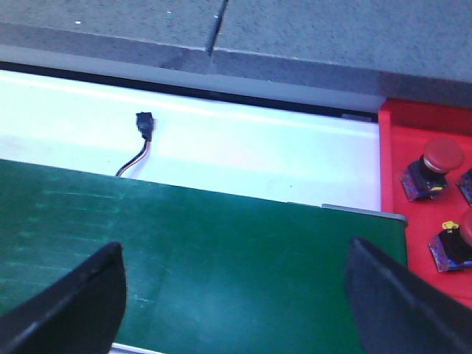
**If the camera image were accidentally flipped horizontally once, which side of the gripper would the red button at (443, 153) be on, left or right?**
left

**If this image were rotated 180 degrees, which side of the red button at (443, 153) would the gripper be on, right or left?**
right

